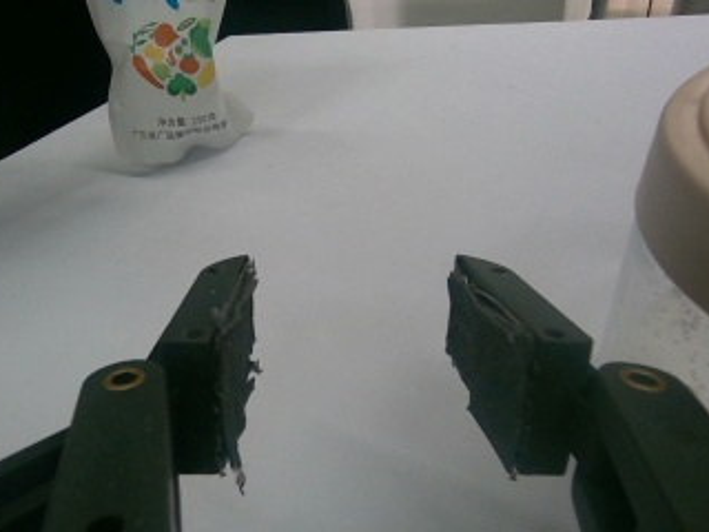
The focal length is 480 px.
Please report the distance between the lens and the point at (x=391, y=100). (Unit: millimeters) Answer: 329 mm.
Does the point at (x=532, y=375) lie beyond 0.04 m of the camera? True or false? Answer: True.
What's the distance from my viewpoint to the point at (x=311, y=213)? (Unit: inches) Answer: 9.5 in.
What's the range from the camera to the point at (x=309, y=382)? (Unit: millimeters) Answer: 163 mm.
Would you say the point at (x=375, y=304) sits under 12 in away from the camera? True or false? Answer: True.
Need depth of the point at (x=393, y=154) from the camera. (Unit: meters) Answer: 0.274 m.
